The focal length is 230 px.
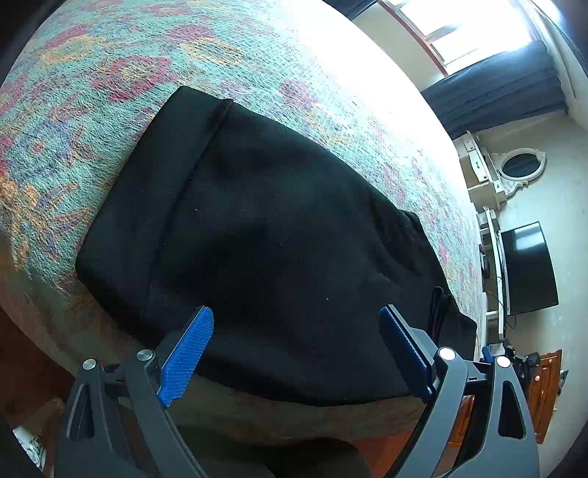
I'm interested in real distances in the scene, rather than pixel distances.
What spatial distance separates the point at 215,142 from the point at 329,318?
139 millimetres

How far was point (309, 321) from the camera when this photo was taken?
14.3cm

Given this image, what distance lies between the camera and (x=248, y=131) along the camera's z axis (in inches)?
5.35

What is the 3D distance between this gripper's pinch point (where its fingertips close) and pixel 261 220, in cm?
5.4

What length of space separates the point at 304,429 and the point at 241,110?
0.240 m

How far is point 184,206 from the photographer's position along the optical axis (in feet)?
0.356

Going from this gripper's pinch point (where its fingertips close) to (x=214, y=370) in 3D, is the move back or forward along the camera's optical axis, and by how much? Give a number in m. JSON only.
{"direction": "back", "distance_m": 0.027}

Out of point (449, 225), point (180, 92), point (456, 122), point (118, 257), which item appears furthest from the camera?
point (456, 122)

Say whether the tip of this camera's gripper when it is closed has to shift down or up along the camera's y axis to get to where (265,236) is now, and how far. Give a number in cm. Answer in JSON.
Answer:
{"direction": "up", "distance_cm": 4.1}

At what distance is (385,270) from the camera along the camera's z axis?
21.6cm

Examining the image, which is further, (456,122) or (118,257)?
(456,122)

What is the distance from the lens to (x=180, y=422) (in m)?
0.088

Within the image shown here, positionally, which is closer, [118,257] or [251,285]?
[118,257]

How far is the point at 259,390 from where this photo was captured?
0.115 metres

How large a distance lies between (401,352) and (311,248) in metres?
0.094

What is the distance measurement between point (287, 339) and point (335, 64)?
18.22 inches

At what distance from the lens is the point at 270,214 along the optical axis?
138 millimetres

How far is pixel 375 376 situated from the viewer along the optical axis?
0.541 ft

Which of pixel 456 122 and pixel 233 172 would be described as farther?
pixel 456 122

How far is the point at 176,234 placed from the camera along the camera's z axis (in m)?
0.104

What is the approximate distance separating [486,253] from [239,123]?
231.3cm

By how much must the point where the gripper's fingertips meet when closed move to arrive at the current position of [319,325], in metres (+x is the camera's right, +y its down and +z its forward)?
(0.017, 0.018, 0.017)

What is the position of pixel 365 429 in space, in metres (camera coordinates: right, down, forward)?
(0.074, 0.191, 0.172)

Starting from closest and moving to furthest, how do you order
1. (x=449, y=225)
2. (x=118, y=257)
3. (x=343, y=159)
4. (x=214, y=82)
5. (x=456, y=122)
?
(x=118, y=257)
(x=214, y=82)
(x=343, y=159)
(x=449, y=225)
(x=456, y=122)

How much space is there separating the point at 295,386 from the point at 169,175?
142 mm

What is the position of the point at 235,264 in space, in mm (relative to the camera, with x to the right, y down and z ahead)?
(-33, 9, 122)

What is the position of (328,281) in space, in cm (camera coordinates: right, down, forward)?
(2.4, 2.5, 16.2)
